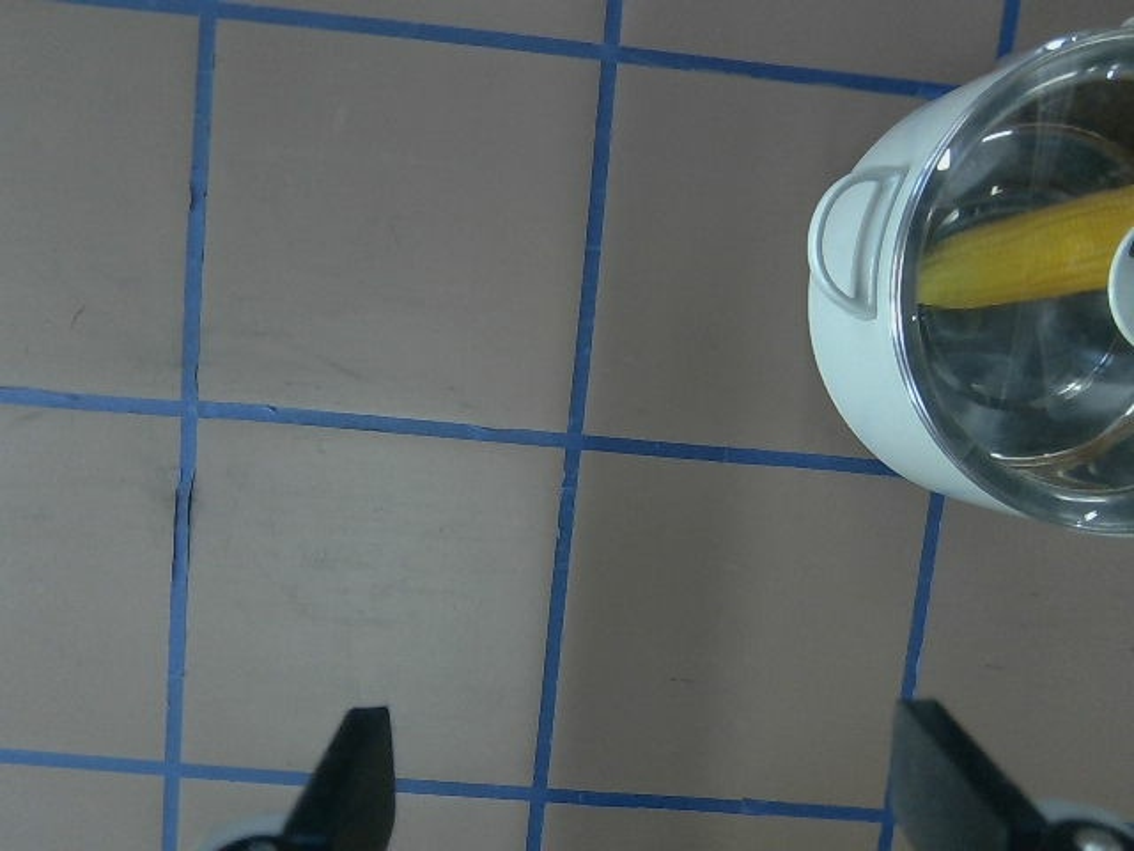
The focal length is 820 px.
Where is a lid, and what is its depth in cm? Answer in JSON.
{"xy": [1017, 353], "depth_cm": 48.6}
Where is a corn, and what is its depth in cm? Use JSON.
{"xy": [1049, 252], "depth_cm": 43.2}
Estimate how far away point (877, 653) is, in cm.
54.6
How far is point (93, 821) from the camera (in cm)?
53.8
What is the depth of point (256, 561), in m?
0.523
